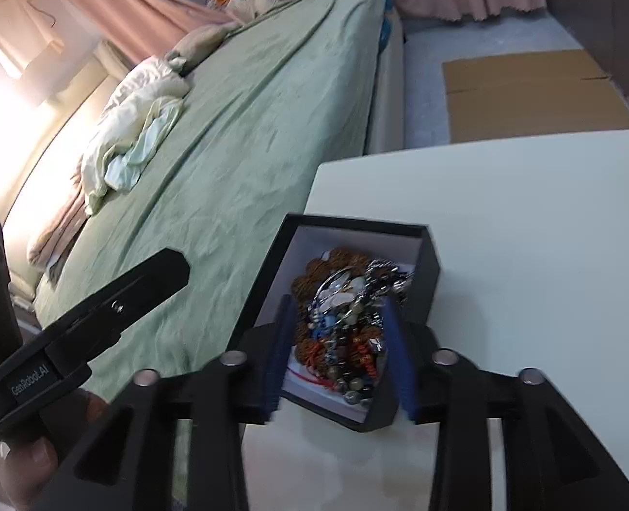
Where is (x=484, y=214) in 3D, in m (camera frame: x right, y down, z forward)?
(0.130, -0.030, 0.200)

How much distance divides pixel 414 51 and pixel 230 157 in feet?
4.021

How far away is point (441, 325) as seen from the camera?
18.5 cm

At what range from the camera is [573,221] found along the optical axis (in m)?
0.155

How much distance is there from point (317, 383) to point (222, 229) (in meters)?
0.238

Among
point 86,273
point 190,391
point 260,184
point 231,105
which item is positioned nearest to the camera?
point 190,391

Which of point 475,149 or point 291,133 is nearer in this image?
point 475,149

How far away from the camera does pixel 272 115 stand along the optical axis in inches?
17.87

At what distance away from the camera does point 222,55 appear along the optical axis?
106.1 centimetres

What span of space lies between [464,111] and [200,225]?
90.0cm

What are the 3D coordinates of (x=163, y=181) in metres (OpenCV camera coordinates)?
(-0.317, -0.147, 0.549)

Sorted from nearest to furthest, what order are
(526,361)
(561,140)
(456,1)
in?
(526,361)
(561,140)
(456,1)

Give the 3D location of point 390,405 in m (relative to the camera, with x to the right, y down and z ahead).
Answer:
(0.043, 0.089, 0.155)

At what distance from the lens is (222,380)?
0.236ft

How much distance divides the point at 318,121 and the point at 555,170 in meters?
0.313

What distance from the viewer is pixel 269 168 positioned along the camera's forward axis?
14.74 inches

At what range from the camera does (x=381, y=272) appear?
0.194 m

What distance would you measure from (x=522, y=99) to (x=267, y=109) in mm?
849

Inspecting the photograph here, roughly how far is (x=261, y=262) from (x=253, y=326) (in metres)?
0.112

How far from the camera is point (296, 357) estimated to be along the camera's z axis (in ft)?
0.678

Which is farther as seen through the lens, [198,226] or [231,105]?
[231,105]

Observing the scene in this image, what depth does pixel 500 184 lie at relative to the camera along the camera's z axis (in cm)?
20.1

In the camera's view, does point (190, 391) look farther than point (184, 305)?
No
